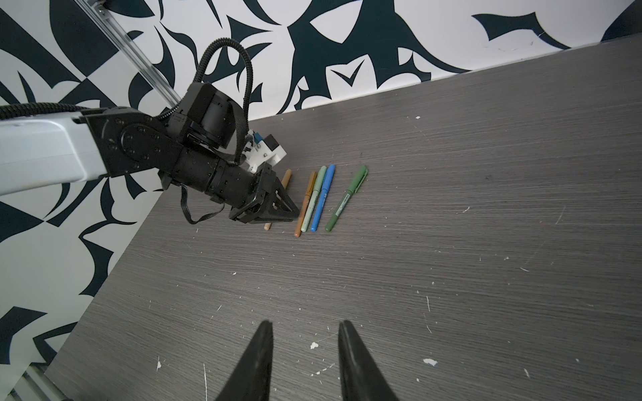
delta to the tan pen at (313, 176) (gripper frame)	right 18 mm / down 74 mm / forward 371 mm
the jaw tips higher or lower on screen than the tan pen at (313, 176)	lower
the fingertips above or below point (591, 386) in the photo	above
